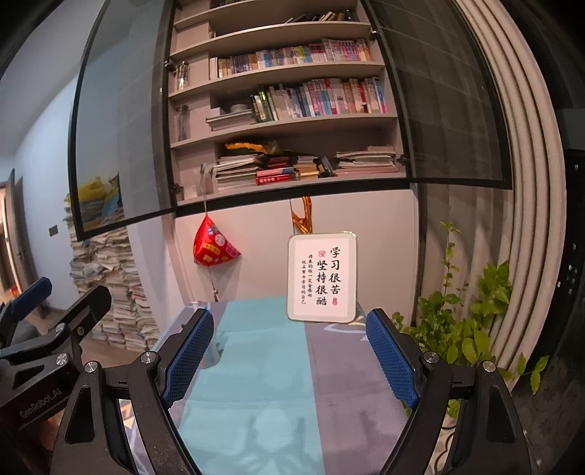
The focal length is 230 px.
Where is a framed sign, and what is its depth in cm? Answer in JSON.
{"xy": [321, 261], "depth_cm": 60.1}
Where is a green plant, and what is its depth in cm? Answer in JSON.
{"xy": [461, 342], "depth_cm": 49.8}
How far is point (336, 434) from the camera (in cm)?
26.0
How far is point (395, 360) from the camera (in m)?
0.080
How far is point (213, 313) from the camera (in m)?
0.682
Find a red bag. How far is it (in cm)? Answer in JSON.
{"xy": [212, 249], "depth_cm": 79.1}
